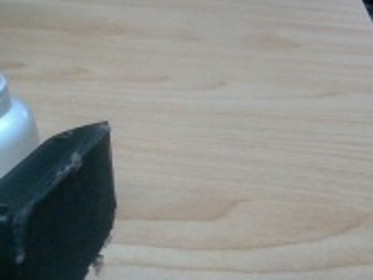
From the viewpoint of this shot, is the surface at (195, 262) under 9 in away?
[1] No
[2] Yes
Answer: 2
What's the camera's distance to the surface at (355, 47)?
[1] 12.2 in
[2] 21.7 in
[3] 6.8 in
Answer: 1
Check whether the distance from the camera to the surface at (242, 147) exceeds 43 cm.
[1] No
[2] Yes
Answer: 1
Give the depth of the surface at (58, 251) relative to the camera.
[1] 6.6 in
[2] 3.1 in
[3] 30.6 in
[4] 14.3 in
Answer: 2
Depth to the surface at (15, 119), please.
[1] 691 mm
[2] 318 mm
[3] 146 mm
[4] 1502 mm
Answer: 3
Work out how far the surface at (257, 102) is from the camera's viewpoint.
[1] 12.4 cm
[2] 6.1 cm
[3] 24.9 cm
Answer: 3
